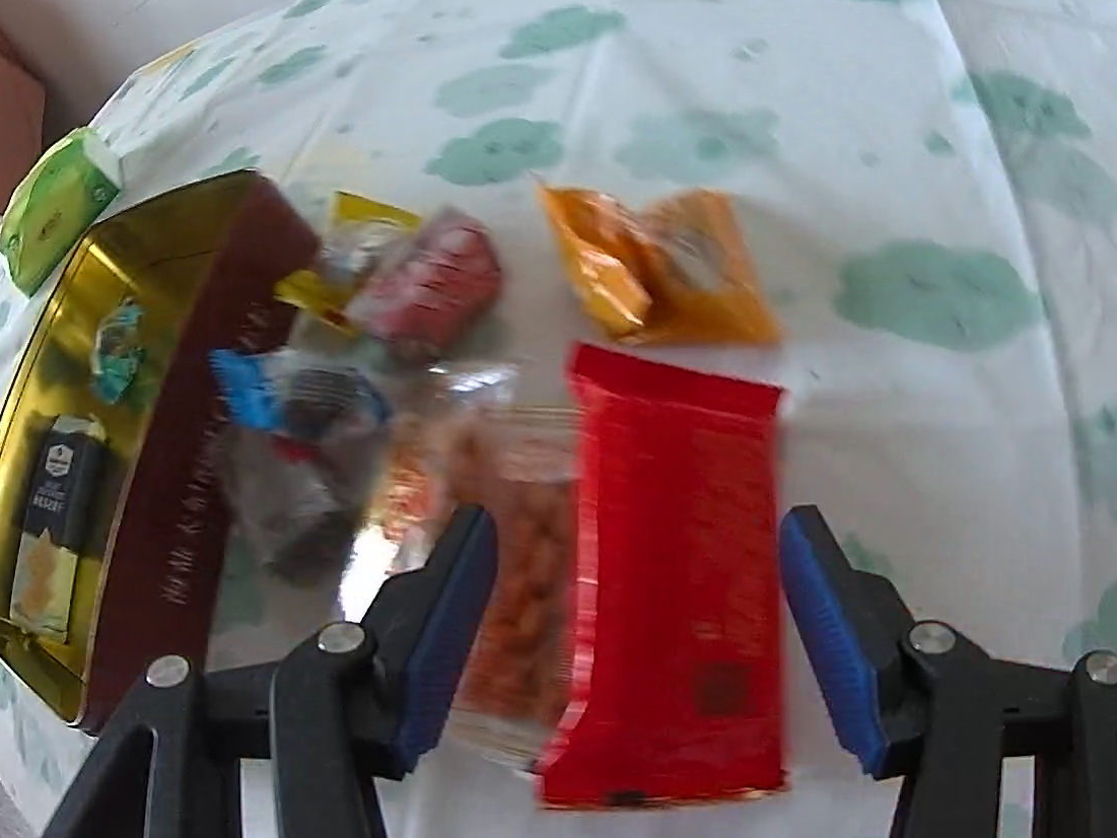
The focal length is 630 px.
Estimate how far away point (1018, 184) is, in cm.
20.1
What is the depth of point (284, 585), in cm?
18.0
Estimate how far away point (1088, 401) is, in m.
0.156
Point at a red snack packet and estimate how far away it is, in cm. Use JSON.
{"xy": [677, 585], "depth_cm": 13.3}
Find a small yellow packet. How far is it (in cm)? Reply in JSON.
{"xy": [672, 274], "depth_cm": 18.0}
